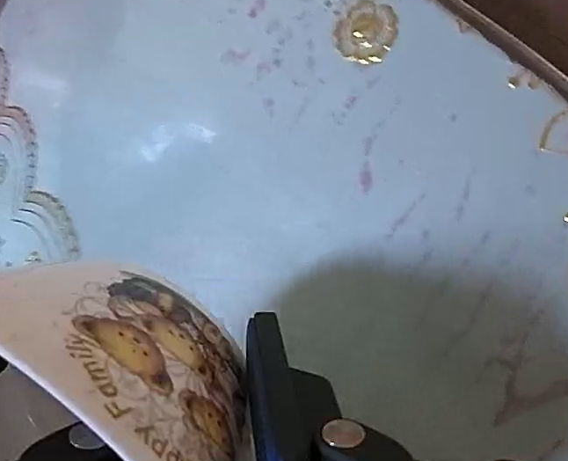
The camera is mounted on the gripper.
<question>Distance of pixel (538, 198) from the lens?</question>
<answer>Roughly 6.0 inches from the viewpoint.</answer>
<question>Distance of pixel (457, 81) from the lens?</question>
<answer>Roughly 6.8 inches from the viewpoint.</answer>
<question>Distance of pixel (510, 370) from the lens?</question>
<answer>Roughly 5.9 inches from the viewpoint.</answer>
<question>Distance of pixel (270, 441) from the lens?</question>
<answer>Roughly 3.1 inches from the viewpoint.</answer>
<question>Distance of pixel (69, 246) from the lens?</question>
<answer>Roughly 10.8 inches from the viewpoint.</answer>
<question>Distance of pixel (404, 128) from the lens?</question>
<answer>Roughly 7.2 inches from the viewpoint.</answer>
